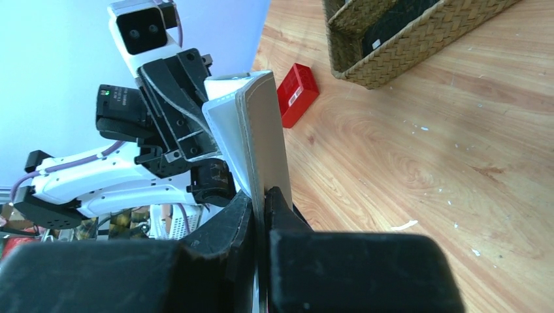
- pixel (360, 102) depth (from camera): 38.0 cm.
- viewer distance to the red block at (298, 94): 47.7 cm.
- range pixel (138, 98) to the red block at (298, 94): 25.1 cm.
- greater camera distance (pixel (473, 250), pixel (246, 201)): Pixel (473, 250).
- pixel (473, 250) → pixel (360, 102) length: 21.5 cm.
- pixel (75, 44) camera distance: 60.4 cm.
- pixel (367, 78) distance from viewpoint: 32.6 cm.
- depth at pixel (444, 100): 27.9 cm.
